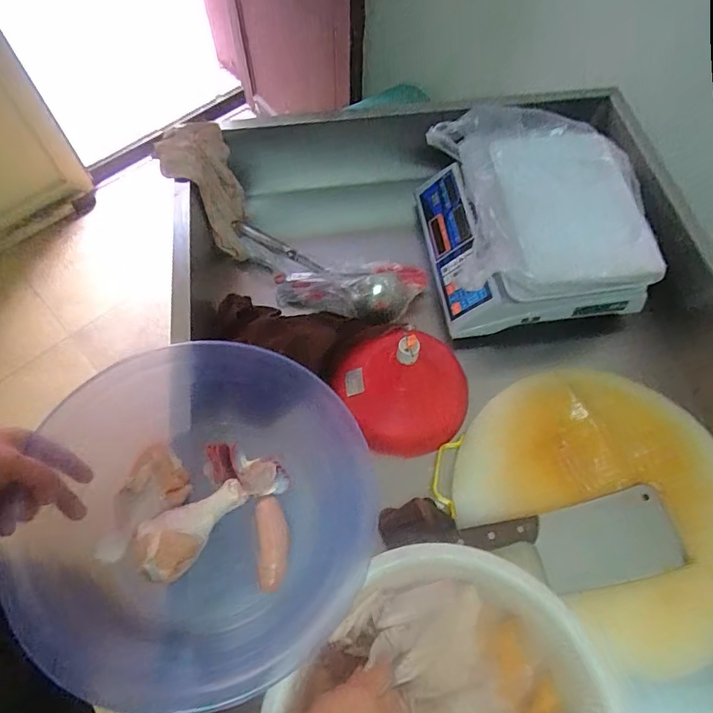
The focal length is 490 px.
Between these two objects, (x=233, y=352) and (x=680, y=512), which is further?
(x=680, y=512)

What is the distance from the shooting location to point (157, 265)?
153.1 cm

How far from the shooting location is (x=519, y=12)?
843 mm

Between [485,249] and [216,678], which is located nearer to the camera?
[216,678]

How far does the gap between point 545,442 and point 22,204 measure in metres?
1.504

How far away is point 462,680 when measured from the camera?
0.532 meters

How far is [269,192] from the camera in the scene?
2.752ft

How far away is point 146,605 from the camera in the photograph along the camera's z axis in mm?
468

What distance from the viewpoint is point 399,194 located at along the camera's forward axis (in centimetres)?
86.2

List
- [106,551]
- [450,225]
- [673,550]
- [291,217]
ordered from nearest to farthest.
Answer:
[106,551] < [673,550] < [450,225] < [291,217]

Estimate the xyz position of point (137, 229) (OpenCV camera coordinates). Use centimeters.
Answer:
(-66.2, -38.2, 147.4)

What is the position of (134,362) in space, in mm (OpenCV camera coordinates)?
(-220, 6, 483)

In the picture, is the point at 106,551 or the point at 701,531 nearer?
the point at 106,551

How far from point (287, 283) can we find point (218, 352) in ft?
0.946

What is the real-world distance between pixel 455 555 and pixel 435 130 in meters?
0.573

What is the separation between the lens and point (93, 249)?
1480 millimetres

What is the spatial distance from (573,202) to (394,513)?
0.480 meters

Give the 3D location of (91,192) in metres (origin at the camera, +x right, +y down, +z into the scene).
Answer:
(-0.752, -0.464, 1.387)

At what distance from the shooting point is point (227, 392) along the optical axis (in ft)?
1.764

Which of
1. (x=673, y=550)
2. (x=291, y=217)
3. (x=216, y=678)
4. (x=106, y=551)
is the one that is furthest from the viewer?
(x=291, y=217)

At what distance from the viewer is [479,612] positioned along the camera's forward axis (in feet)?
1.786

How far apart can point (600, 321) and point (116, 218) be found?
4.402 ft

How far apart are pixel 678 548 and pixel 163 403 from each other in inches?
25.27
